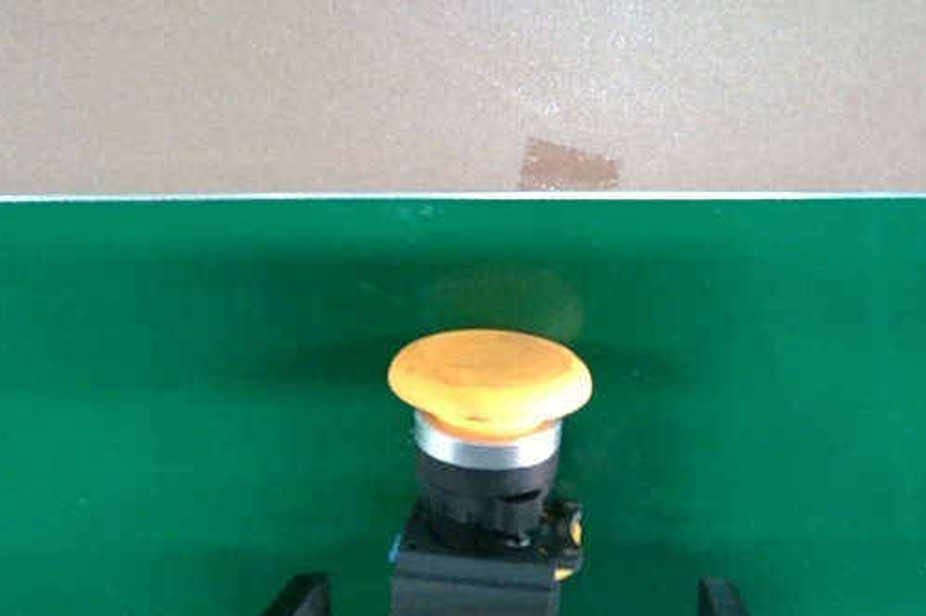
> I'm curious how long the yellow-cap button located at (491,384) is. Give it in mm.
About 40 mm
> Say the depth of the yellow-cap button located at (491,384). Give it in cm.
About 13.6 cm
